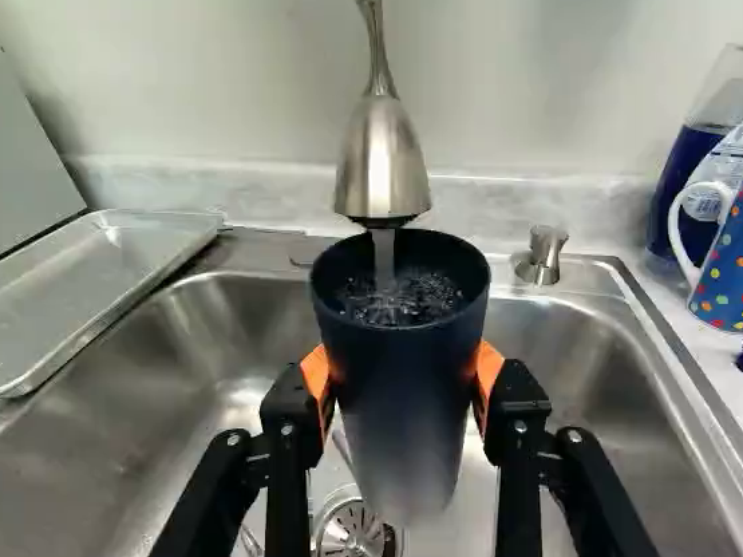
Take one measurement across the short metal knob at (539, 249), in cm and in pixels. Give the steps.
True size ≈ 7.0 cm
Endpoints: (532, 283), (545, 225)
Size in pixels = √((545 − 532)² + (283 − 225)²) = 59 px
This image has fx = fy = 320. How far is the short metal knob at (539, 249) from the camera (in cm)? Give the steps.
Depth = focal length × true size / size in pixels = 320 × 7.0 / 59 = 38.0 cm
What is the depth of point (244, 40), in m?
0.388
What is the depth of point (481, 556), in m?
0.349
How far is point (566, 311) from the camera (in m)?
0.360
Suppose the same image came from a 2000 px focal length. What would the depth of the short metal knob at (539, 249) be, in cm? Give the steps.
Depth = focal length × true size / size in pixels = 2000 × 7.0 / 59 = 237.3 cm
